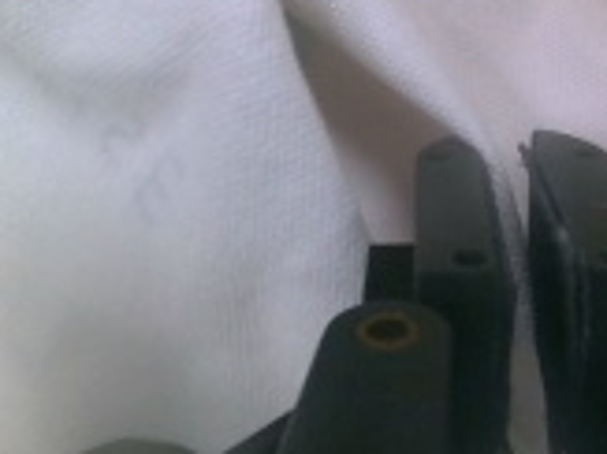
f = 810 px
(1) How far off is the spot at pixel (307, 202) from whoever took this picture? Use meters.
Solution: ~0.09 m
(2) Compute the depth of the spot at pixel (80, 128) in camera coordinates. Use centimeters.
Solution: ~10 cm
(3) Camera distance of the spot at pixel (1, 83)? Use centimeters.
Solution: ~11 cm
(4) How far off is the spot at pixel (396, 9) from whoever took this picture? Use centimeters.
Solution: ~9 cm
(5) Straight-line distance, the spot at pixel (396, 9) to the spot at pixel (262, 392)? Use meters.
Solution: ~0.04 m
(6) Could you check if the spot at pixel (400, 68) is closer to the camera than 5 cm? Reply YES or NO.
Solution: NO
